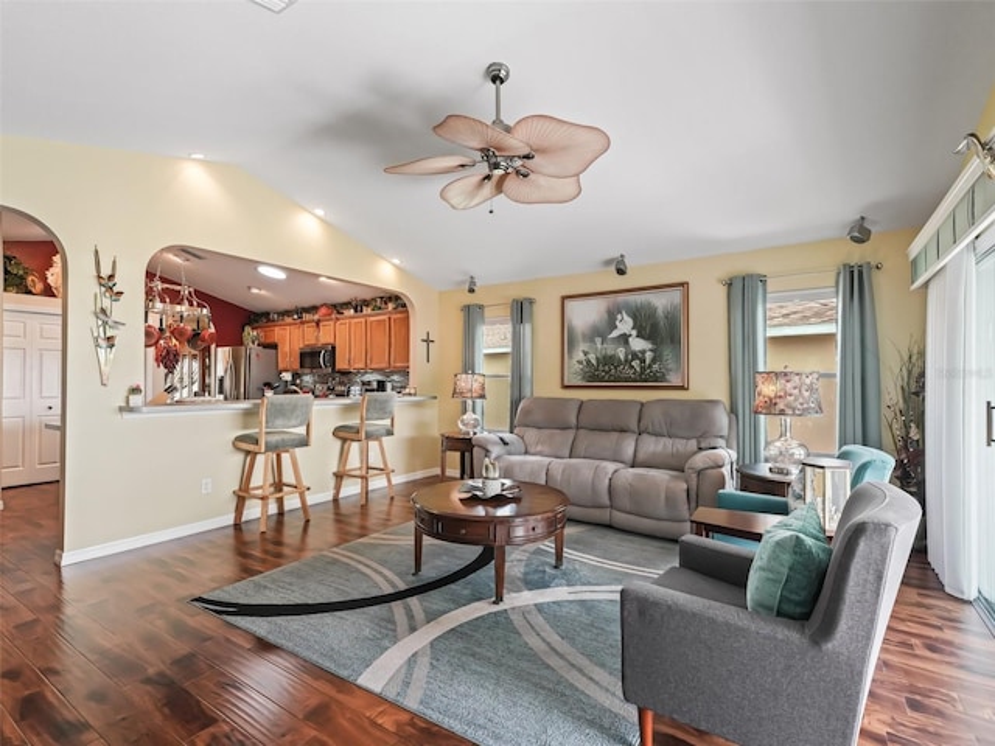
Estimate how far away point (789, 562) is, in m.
1.51
